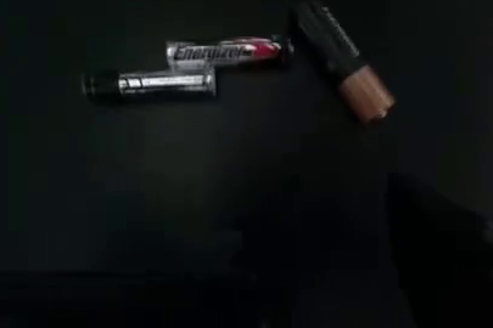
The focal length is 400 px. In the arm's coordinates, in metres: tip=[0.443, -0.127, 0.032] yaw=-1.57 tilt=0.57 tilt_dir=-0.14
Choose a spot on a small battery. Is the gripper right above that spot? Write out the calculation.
Small battery: at (110, 86)
Spot straight below the gripper: (325, 190)
Offset right in the picture ≈ -0.074 m
Offset up in the picture ≈ 0.033 m
Picture right, in the arm's axes = (cos(yaw), sin(yaw)) = (cos(-1.57), sin(-1.57)) = (0.001, -1.000)
Picture up, in the arm's axes = (-sin(yaw), cos(yaw)) = (1.000, 0.001)
Move = offset right × picture right + offset up × picture up = -0.074 × (0.001, -1.000) + 0.033 × (1.000, 0.001) = (0.033, 0.074) m
New position = tip + move = (0.443, -0.127) + (0.033, 0.074) = (0.476, -0.053) m
Distance to move = √(0.033² + 0.074²) = 0.081 m
Lined up (within 0.02 m)? 0.081 ≥ 0.02, so no
